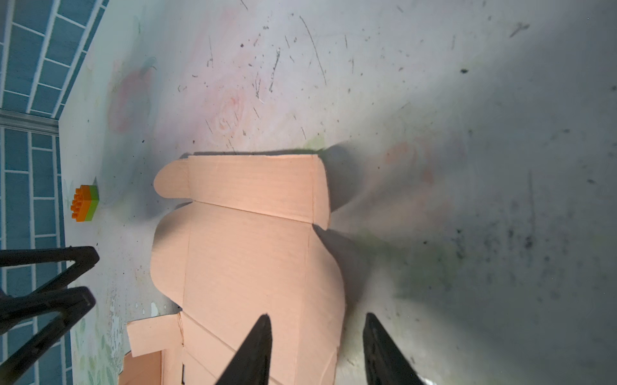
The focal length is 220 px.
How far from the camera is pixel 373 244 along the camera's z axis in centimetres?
11.7

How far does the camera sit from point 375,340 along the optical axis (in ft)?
0.250

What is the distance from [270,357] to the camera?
0.092 meters

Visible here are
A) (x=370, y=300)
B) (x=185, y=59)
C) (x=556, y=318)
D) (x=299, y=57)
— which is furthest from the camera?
(x=185, y=59)

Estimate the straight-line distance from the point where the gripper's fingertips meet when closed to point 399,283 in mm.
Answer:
48

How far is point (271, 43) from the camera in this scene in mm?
158

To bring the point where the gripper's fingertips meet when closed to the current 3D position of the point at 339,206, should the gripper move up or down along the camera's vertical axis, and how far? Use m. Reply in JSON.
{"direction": "up", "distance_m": 0.048}

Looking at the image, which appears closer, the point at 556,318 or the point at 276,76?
the point at 556,318

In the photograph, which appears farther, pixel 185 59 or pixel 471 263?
pixel 185 59

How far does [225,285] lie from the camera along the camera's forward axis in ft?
0.601

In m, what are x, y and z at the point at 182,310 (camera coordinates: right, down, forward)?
(-0.138, 0.107, 0.226)

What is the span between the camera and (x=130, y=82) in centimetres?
30.3

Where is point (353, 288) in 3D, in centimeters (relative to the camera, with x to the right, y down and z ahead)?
(2.3, 4.6, 12.4)

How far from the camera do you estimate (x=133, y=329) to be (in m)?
0.202

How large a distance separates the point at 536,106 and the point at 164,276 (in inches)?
11.32

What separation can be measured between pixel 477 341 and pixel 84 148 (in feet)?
2.128

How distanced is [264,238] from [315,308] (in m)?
0.058

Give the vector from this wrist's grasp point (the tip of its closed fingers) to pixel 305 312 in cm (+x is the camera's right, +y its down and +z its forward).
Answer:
(-0.4, 1.6, 4.5)

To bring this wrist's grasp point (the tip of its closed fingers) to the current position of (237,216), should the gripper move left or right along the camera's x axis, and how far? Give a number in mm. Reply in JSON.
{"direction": "left", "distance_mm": 61}

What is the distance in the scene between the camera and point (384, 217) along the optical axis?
0.374 feet

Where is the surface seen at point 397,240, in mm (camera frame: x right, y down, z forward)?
(42, 19, 111)

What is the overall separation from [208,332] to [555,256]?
237 mm

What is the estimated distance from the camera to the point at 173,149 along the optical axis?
0.238m

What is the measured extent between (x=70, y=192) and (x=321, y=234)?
67.6cm

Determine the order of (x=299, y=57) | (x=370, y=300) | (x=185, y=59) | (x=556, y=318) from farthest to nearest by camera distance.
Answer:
(x=185, y=59), (x=299, y=57), (x=370, y=300), (x=556, y=318)

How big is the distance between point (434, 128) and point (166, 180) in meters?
0.232

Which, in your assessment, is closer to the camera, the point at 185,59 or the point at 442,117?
the point at 442,117
